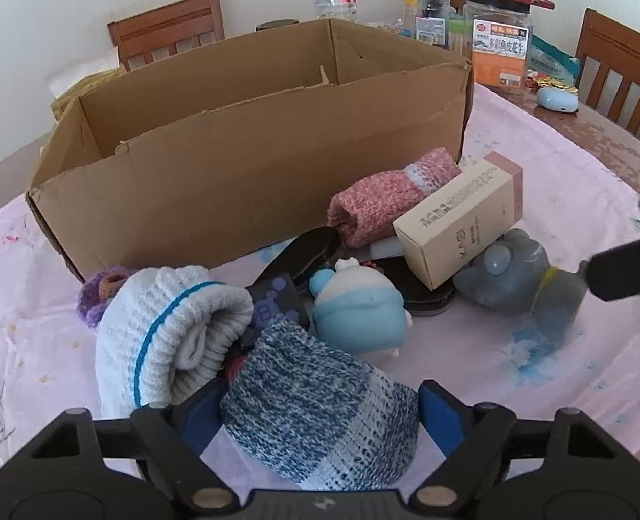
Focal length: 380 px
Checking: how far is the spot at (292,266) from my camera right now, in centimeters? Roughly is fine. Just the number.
22
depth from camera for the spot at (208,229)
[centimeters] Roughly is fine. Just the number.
23
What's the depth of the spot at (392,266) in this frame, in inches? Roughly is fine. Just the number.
9
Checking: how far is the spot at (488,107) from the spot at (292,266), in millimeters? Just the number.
335
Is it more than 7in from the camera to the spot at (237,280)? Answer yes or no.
yes
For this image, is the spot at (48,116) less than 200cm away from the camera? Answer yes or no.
yes
